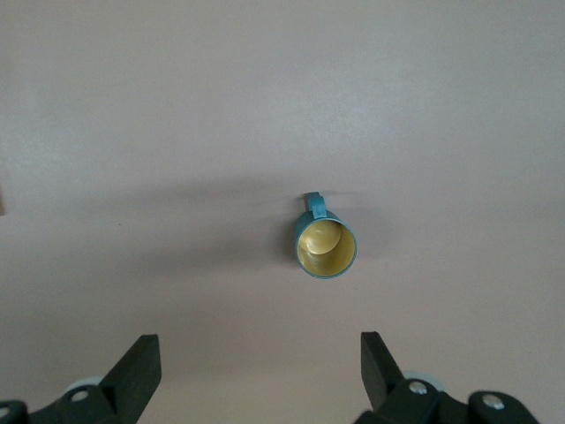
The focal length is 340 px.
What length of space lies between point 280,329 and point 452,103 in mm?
444

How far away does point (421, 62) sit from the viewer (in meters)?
0.49

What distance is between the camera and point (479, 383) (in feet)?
1.94

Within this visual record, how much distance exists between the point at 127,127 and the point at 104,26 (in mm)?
142

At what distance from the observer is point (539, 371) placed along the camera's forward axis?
0.59 meters

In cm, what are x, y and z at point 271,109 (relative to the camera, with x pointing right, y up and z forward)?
(-1.9, 15.2, 50.2)

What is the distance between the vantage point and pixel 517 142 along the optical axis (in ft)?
1.68

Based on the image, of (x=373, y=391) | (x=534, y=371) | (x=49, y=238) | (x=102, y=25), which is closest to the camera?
(x=373, y=391)

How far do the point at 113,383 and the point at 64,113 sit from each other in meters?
0.52

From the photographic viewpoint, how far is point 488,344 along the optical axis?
0.58 metres

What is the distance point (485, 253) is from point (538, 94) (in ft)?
0.82

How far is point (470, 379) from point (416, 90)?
496mm

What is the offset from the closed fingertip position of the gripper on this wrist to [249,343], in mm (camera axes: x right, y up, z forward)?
(-48, -159, 411)

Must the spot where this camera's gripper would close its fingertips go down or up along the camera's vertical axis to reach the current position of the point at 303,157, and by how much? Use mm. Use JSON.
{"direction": "up", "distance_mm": 144}

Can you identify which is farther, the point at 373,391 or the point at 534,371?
the point at 534,371

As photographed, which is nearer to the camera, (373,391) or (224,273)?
(373,391)

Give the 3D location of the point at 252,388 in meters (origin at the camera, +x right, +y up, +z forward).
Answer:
(-0.057, -0.304, 0.591)

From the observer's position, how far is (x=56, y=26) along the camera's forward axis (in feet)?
1.57

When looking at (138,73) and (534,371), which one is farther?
(534,371)

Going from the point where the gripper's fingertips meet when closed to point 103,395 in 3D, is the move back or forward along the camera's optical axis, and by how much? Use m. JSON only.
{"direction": "back", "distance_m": 0.056}

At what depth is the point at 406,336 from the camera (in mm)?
573

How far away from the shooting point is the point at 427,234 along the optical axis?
53.9 cm

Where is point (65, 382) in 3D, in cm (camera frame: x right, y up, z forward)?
(-37.8, -29.1, 58.5)

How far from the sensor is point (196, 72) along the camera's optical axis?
492 millimetres

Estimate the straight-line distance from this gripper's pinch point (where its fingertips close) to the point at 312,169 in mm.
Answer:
381

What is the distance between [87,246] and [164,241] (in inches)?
4.89

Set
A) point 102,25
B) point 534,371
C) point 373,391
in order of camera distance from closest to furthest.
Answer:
1. point 373,391
2. point 102,25
3. point 534,371
